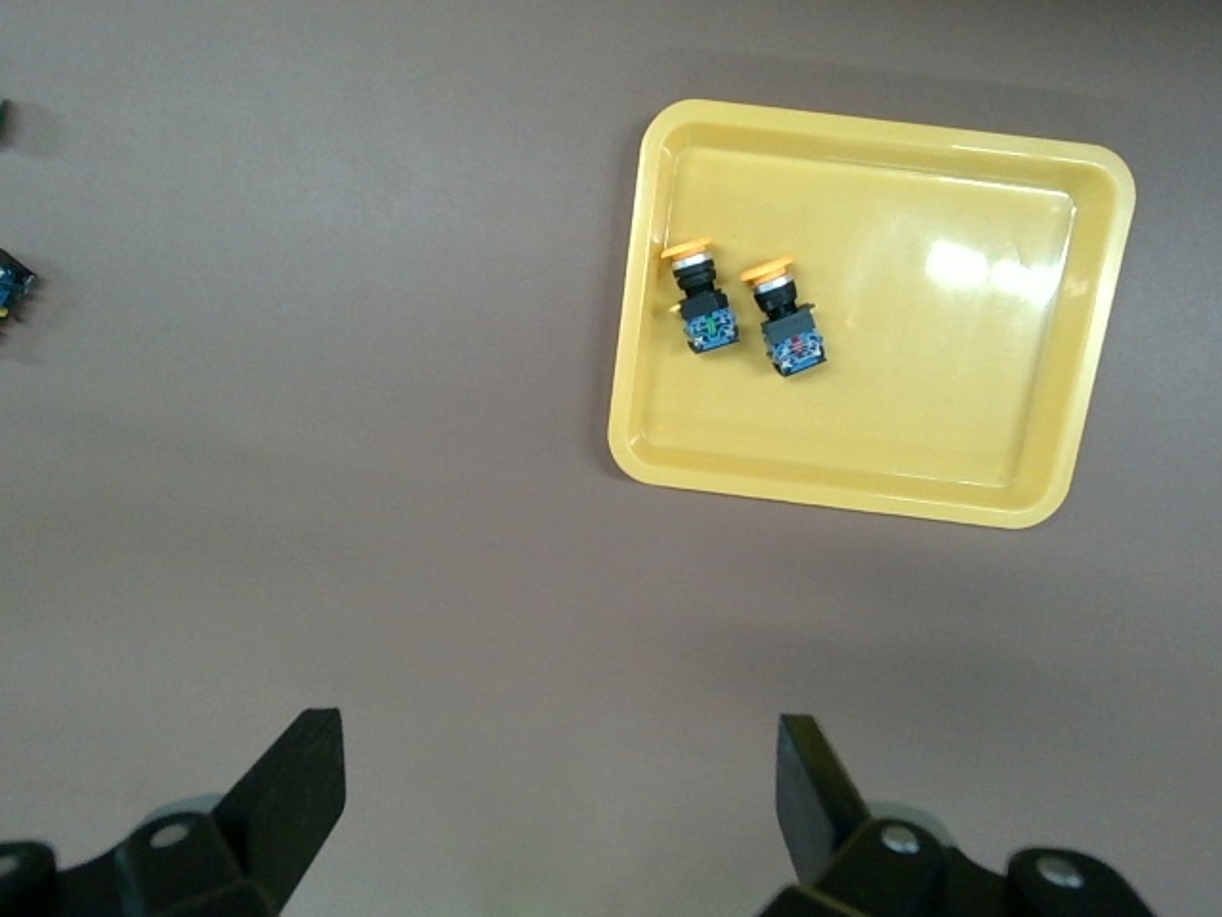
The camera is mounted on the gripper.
(1) How far does the camera sit from the yellow tray at (961, 253)? No need to be exact. Say it as you would aloud.
Solution: fifty-three centimetres
(2) Test: the yellow tray at (961, 253) width greater than 10 centimetres? Reply YES or NO.
Solution: YES
